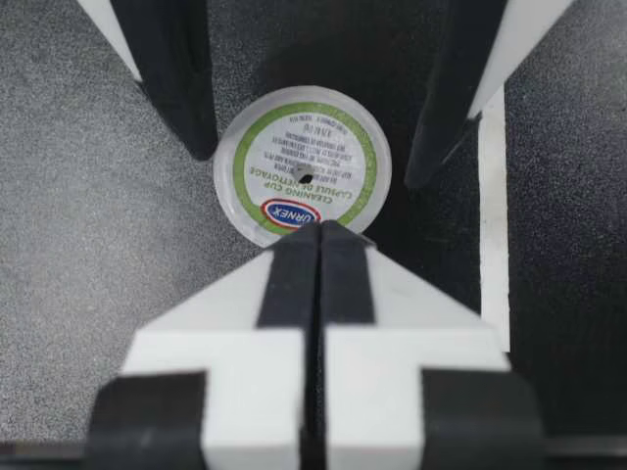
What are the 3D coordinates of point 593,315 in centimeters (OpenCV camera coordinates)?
(8.8, 2.2, 19.4)

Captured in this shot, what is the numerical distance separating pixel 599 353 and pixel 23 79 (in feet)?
0.721

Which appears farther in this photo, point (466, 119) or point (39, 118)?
point (39, 118)

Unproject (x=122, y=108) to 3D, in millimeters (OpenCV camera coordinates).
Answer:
(-67, -49, 223)

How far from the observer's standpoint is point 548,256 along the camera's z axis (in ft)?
0.654

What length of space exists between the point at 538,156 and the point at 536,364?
0.069 metres

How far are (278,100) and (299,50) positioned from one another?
47mm

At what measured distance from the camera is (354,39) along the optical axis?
0.728 ft

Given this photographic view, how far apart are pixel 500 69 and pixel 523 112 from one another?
0.100 m

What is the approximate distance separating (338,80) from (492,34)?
10.9 cm

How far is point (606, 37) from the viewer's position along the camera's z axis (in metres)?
0.214

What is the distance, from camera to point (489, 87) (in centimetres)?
12.4

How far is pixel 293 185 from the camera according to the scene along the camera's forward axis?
0.587 feet

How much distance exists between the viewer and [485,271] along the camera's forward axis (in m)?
0.200

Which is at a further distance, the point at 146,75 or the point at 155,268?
the point at 155,268

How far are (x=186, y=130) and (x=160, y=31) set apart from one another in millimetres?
32

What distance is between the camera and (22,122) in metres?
0.226

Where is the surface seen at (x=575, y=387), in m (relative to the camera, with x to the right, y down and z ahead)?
(0.080, 0.044, 0.189)

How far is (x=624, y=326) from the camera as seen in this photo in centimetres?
19.2

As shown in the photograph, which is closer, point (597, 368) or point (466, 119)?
point (466, 119)

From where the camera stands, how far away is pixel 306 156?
0.181 metres
